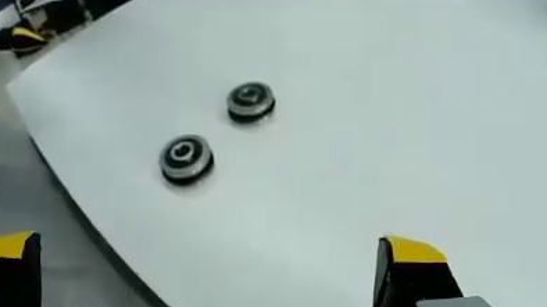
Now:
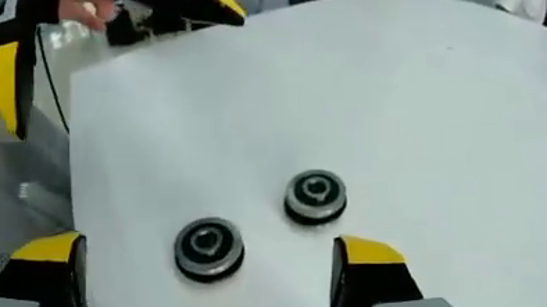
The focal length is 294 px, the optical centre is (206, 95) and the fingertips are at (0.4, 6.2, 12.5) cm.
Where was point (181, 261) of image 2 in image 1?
[166, 171]
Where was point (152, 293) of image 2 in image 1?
[151, 202]
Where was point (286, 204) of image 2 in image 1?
[229, 111]
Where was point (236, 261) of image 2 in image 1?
[209, 160]
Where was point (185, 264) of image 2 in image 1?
[170, 172]
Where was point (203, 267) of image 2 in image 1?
[185, 170]
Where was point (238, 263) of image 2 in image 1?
[210, 161]
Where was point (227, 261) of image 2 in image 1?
[201, 161]
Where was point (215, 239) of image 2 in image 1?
[188, 149]
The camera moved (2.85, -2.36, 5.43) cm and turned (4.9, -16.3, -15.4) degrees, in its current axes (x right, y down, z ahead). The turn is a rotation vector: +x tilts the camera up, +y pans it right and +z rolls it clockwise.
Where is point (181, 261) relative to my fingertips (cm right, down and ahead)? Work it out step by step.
In image 1: (166, 171)
Lens distortion: too large to triangulate
Depth ≈ 15.2 cm
Right of the camera ≈ -1.5 cm
Down from the camera ≈ 9.7 cm
From the fingertips = (right, down, depth) - fingertips = (-1.5, 9.7, 15.2) - (0.4, 6.2, 12.5) = (-1.9, 3.5, 2.7) cm
Would closing now pinch that exact spot? no
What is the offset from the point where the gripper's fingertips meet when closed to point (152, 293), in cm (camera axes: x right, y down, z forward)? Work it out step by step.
In image 1: (151, 202)
Lens distortion: too large to triangulate
Depth ≈ 14.8 cm
Right of the camera ≈ -3.3 cm
Down from the camera ≈ 12.1 cm
From the fingertips = (right, down, depth) - fingertips = (-3.3, 12.1, 14.8) - (0.4, 6.2, 12.5) = (-3.7, 5.9, 2.3) cm
Would closing now pinch that exact spot? no
